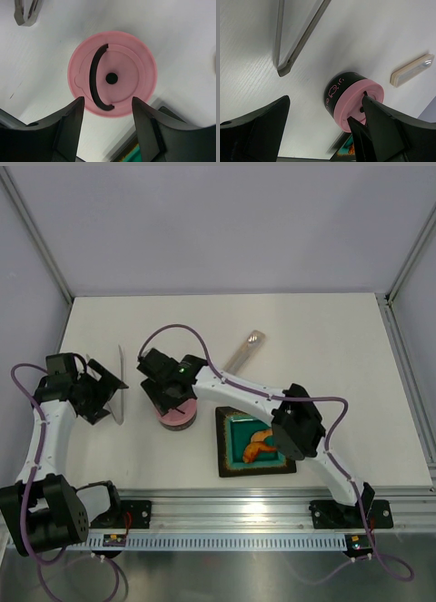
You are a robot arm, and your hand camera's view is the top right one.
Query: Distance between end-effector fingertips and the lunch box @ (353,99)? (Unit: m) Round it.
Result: About 0.11m.
